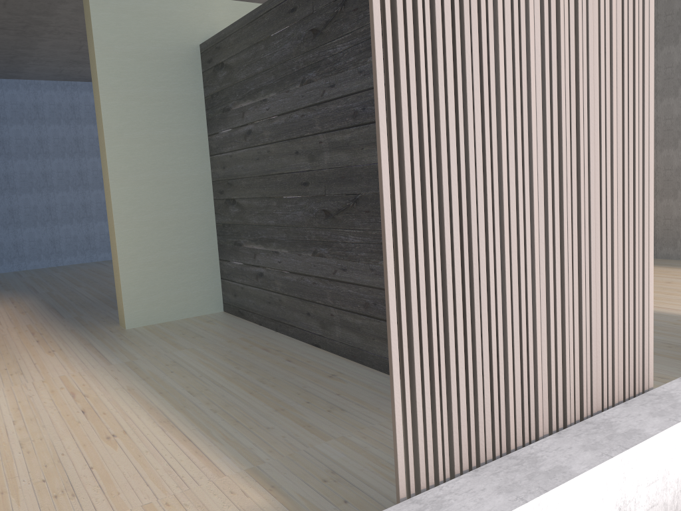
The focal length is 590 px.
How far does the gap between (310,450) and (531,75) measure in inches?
60.6

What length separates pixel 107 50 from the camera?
4.27 metres

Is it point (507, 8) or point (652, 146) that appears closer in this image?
point (507, 8)

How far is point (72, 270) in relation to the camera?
27.5 feet

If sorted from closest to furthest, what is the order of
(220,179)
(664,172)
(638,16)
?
(638,16) < (220,179) < (664,172)

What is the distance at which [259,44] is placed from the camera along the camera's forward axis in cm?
381

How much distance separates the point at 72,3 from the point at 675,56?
5.73m

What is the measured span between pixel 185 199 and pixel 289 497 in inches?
125

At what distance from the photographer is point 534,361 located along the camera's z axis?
1.67m

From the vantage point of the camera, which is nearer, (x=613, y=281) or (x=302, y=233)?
(x=613, y=281)

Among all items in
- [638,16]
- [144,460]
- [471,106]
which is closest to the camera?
[471,106]

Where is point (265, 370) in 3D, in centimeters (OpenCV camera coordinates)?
(-41, 64, 326)

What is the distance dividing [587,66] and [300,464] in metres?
1.63

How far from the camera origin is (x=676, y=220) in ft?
19.5

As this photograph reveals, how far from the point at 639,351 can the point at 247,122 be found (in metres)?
2.96

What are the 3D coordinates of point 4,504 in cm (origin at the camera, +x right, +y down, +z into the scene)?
(-114, 84, 200)

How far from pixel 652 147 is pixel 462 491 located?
49.4 inches

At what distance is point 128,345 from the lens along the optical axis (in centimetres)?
400

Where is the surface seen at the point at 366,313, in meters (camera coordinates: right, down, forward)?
(0.14, 0.31, 3.16)

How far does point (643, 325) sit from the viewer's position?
196 centimetres

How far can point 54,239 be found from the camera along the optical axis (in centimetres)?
895

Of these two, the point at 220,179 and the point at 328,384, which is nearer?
the point at 328,384

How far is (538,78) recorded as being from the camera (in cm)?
157
